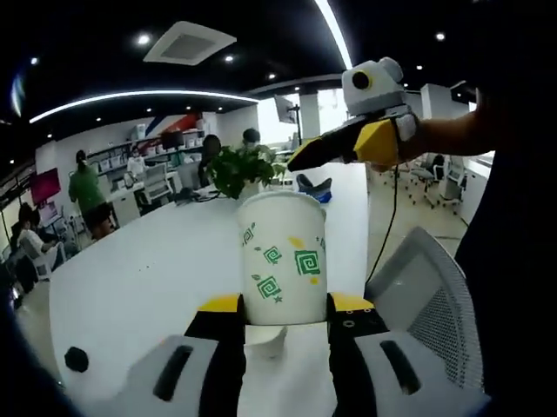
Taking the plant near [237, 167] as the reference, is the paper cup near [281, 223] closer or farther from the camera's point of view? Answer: closer
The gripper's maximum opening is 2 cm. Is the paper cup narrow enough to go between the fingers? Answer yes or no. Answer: no
